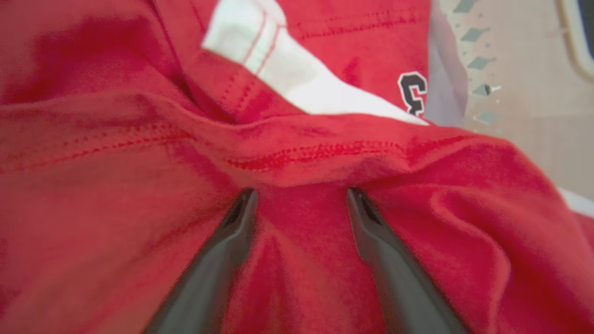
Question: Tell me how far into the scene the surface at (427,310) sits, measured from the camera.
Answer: 5.6 cm

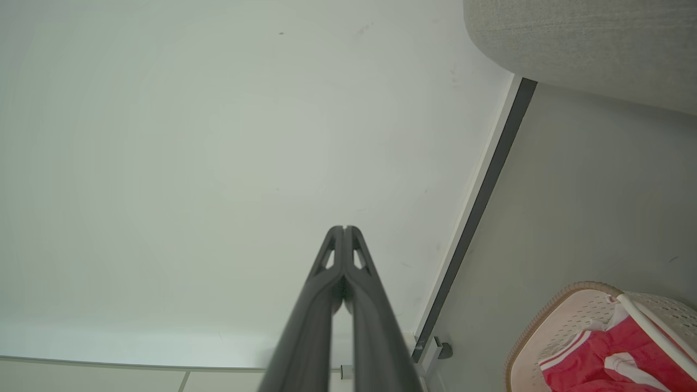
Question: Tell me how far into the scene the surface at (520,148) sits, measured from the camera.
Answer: 66.6 cm

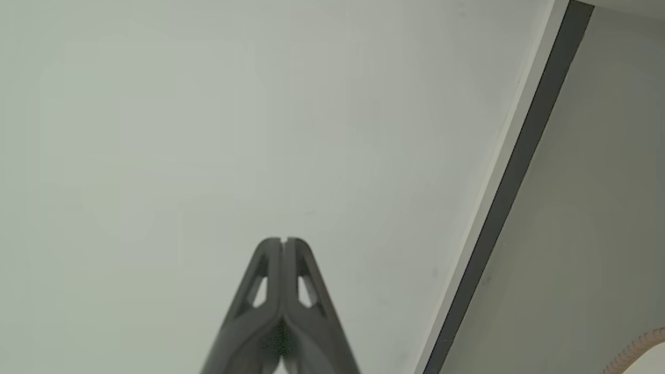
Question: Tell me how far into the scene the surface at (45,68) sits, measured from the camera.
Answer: 59.2 cm

